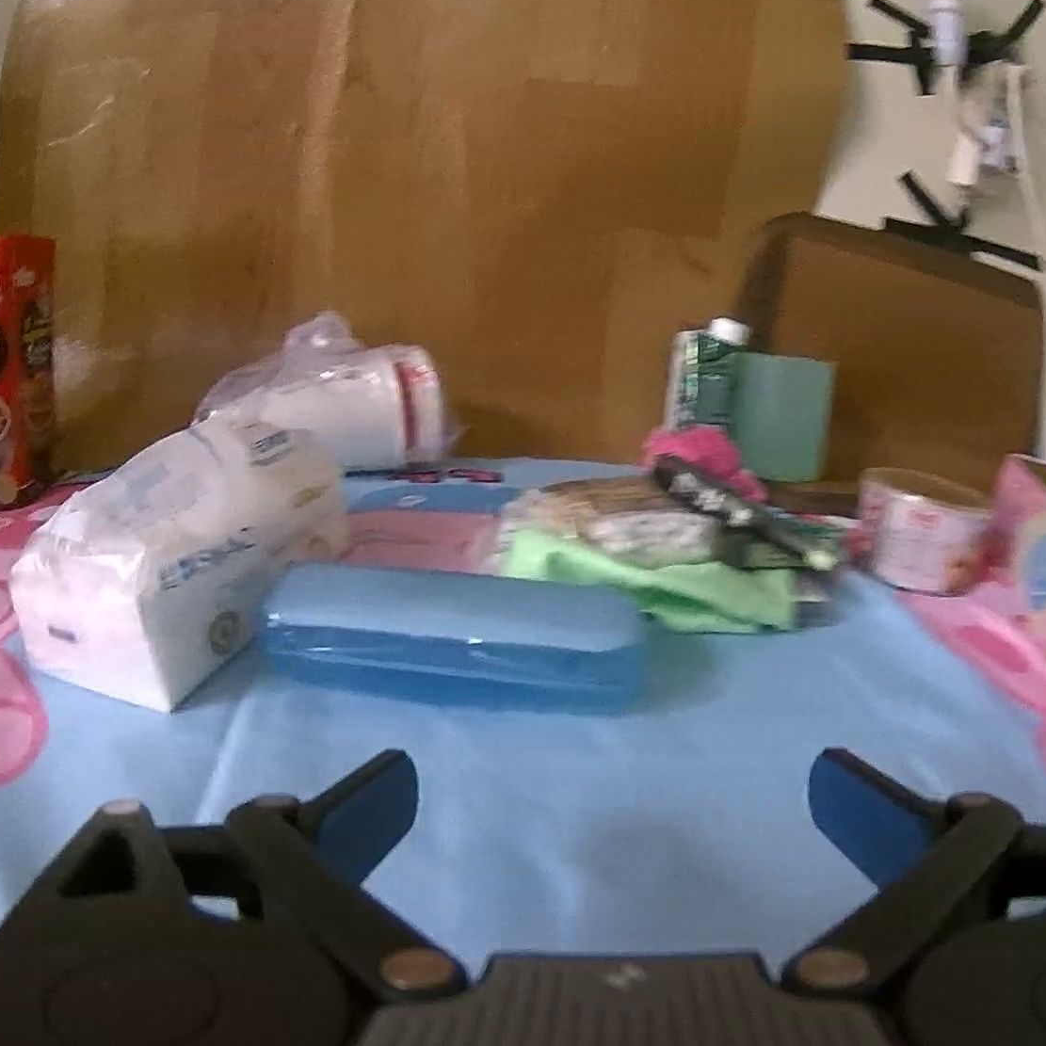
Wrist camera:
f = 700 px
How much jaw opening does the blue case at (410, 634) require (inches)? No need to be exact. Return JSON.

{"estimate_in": 2}

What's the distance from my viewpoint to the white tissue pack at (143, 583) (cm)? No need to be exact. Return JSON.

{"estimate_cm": 19}

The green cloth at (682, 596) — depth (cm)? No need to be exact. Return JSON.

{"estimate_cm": 31}

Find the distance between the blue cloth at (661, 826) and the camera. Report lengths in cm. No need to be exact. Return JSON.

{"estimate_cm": 21}

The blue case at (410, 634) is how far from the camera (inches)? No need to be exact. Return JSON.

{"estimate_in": 9}

